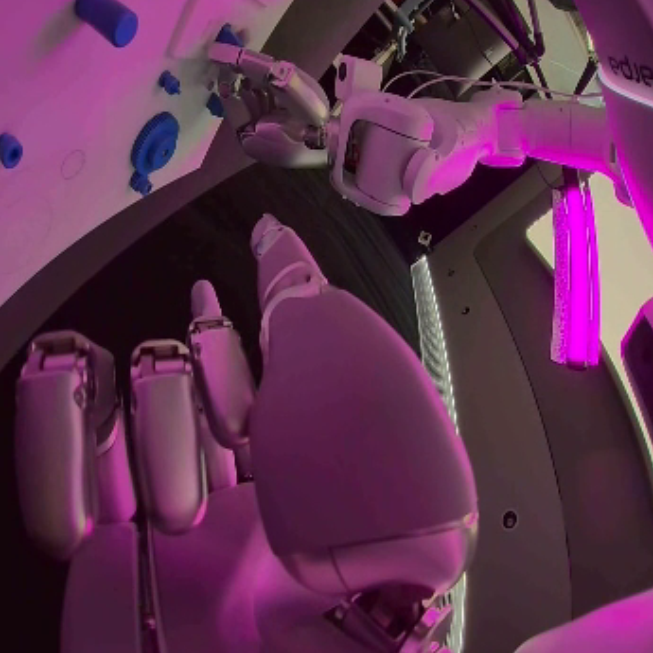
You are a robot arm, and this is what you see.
Prompt: Relative to the camera, is pixel (464, 428) farther off than pixel (466, 220)? Yes or no?
Response: no

Prompt: So how far away from us is the blue disc @ (154, 142) in this picture? Measure in m. Leave out the unit.
Response: 0.19

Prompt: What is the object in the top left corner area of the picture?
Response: It is a blue cylindrical peg.

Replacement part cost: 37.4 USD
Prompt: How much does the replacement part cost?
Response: 37.4 USD

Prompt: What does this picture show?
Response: A wrist-camera view of a robot hand in the foreground, with another robotic hand and arm reaching toward a pale surface holding blue parts, all under pinkish-purple light.

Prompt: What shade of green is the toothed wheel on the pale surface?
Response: It isn't green; it's blue.

